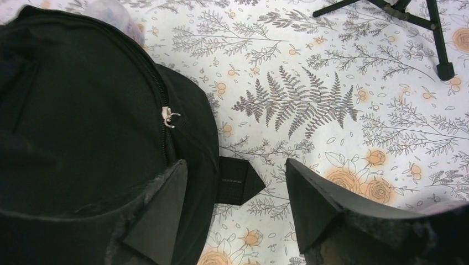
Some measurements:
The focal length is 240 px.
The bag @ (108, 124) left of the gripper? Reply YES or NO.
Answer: YES
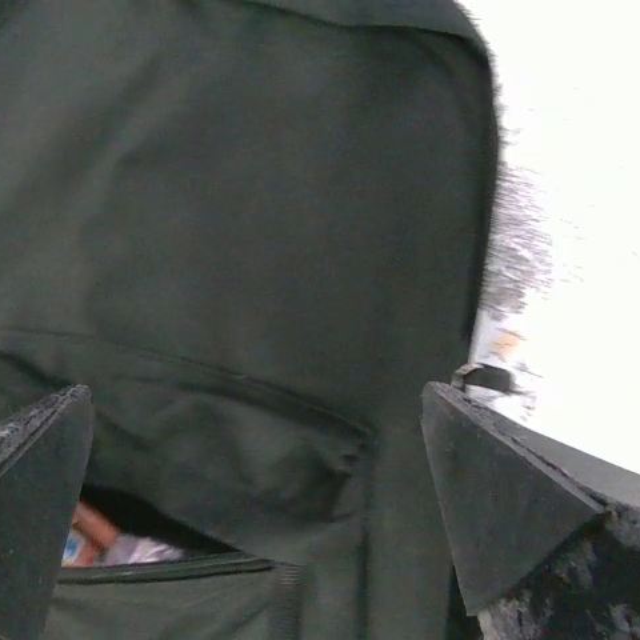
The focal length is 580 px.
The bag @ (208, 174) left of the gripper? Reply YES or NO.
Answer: YES
